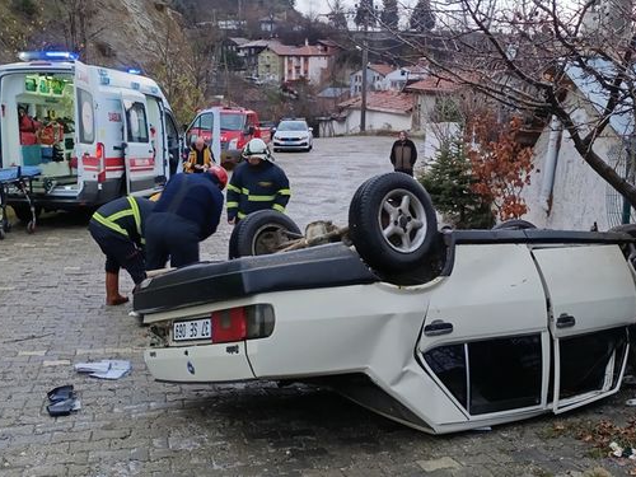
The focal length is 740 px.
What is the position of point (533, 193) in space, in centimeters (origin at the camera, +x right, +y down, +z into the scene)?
(323, -67, 1109)

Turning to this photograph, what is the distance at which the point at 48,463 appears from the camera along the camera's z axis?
12.7 ft

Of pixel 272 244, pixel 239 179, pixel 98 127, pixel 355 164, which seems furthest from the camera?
pixel 355 164

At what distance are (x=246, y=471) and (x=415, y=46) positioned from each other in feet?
7.87

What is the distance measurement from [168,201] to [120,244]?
1.21 metres

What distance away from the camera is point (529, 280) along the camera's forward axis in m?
4.24

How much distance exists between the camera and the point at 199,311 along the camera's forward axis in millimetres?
4018

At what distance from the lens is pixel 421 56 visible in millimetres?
4082

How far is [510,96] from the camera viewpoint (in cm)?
400

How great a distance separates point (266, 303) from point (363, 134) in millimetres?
43610

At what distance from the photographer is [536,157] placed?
439 inches

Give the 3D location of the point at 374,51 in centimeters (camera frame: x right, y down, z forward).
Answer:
(34, -113, 448)

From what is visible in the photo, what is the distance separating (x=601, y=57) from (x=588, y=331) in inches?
65.6

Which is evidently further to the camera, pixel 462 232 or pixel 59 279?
pixel 59 279

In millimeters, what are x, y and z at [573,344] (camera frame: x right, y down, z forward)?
(1525, 631, 4422)

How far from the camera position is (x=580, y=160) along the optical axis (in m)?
8.97

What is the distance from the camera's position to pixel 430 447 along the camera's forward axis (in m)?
4.05

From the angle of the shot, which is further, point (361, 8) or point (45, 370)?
point (45, 370)

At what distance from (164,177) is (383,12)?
1093cm

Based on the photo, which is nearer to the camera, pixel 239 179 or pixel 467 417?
pixel 467 417

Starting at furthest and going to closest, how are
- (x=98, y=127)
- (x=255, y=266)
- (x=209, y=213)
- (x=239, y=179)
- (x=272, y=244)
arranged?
1. (x=98, y=127)
2. (x=239, y=179)
3. (x=209, y=213)
4. (x=272, y=244)
5. (x=255, y=266)

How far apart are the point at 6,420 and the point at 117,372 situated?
3.32 ft

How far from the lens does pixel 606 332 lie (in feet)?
15.1
